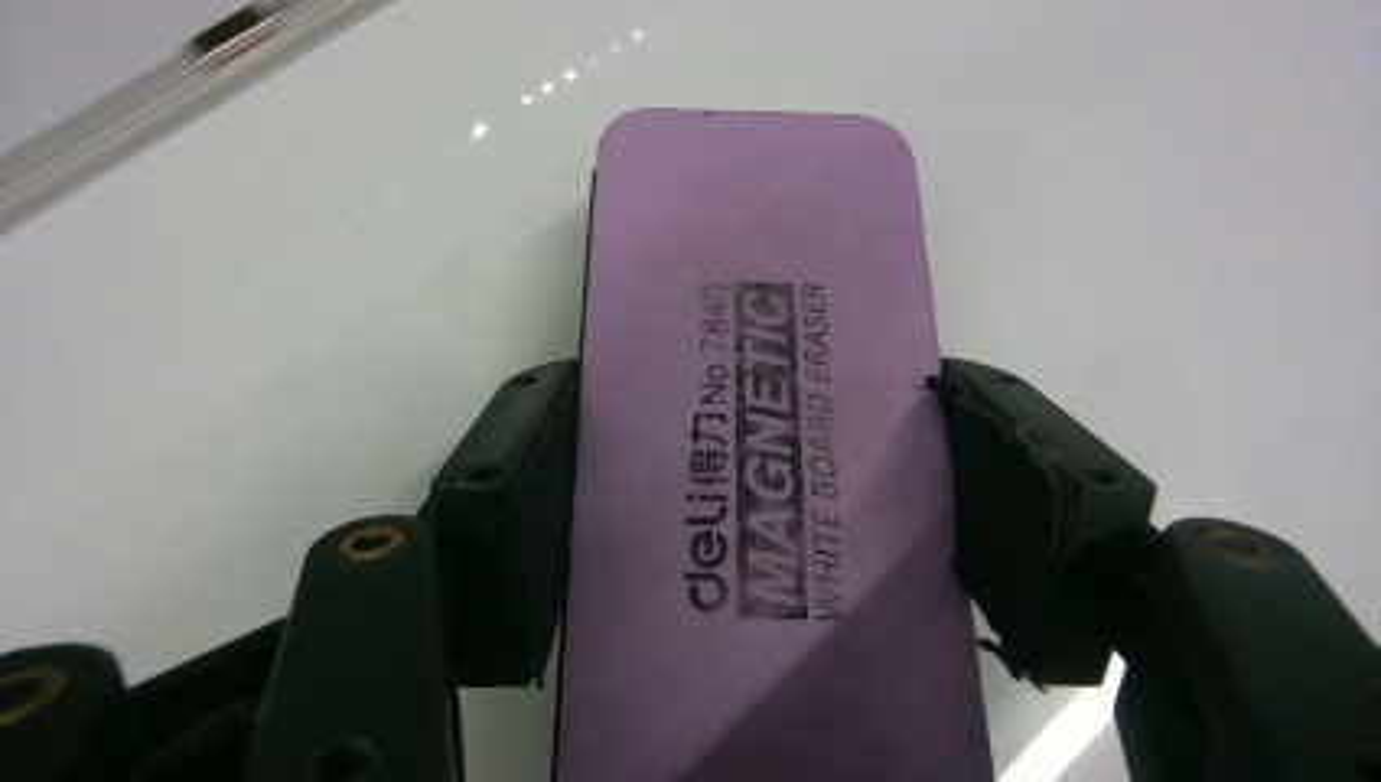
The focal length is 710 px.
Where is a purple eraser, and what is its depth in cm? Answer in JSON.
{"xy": [770, 659], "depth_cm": 7.6}
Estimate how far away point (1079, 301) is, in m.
0.135
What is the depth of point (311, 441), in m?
0.126
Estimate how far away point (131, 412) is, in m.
0.129
